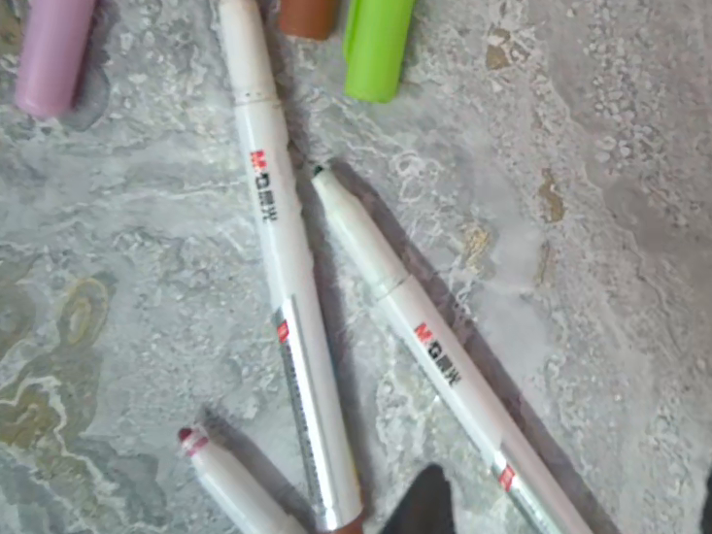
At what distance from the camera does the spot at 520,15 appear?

13.9 centimeters

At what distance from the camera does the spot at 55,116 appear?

17.4 centimeters

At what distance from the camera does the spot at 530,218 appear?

15.0 centimeters

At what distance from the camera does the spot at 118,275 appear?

18.5 centimeters

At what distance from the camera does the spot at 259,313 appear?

17.7 centimeters

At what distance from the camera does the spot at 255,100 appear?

15.4 centimeters

